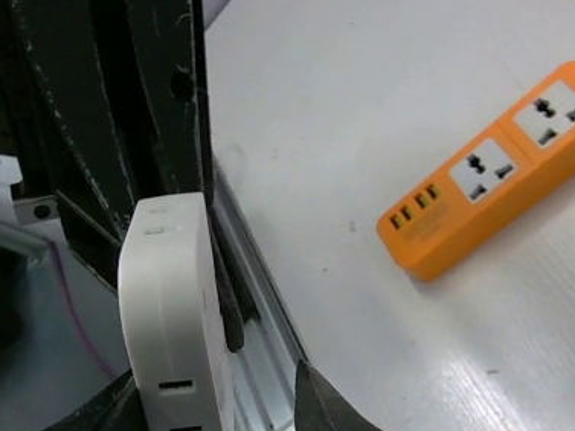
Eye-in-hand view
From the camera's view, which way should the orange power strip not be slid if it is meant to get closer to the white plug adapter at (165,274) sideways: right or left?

right

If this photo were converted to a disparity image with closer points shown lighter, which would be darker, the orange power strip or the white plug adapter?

the orange power strip

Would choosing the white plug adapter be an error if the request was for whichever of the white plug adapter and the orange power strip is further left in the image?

no

